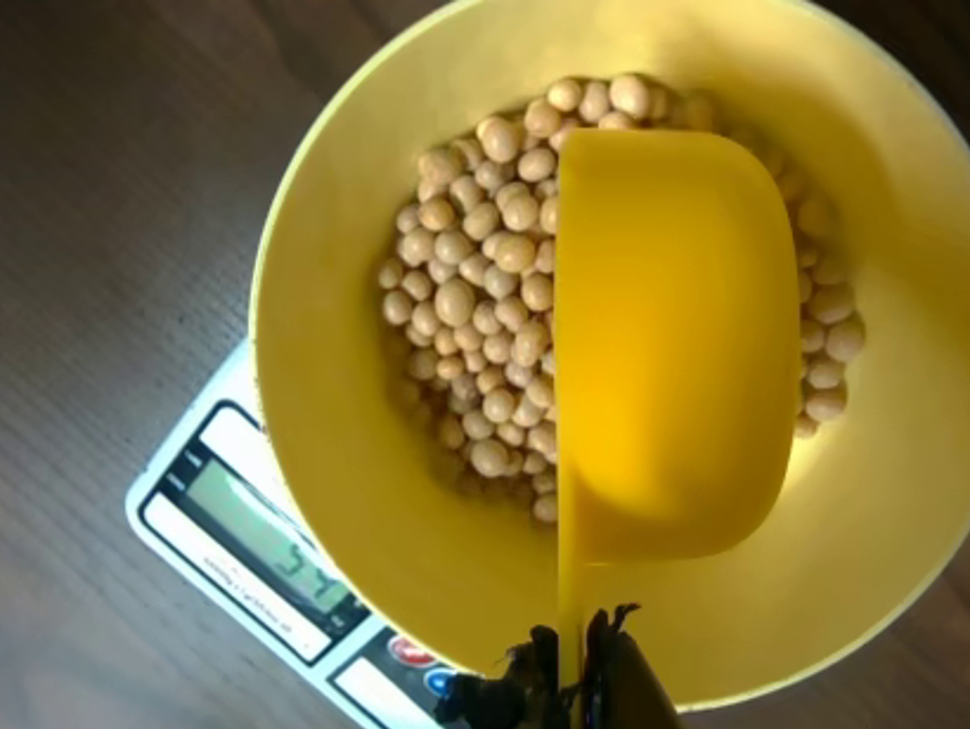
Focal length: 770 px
Looking at this picture, how long is the bright yellow scoop at column 680, row 401? Use a full sentence. -> A ruler laid along the bright yellow scoop at column 680, row 401 would read about 5.5 centimeters.
Looking at the picture, what's the actual width of the bright yellow scoop at column 680, row 401? Use a full sentence. -> For the bright yellow scoop at column 680, row 401, the width is 3.0 centimeters.
How far does the camera sit from the bright yellow scoop at column 680, row 401? Use a full sentence. -> Relative to the camera, the bright yellow scoop at column 680, row 401 sits at a depth of 9.1 centimeters.
Tell me: the white scale at column 211, row 510 or the pale yellow bowl at column 758, row 614, which is nearer the camera? Use a full sentence. -> Depth-wise, of the white scale at column 211, row 510 and the pale yellow bowl at column 758, row 614, the nearer is the pale yellow bowl.
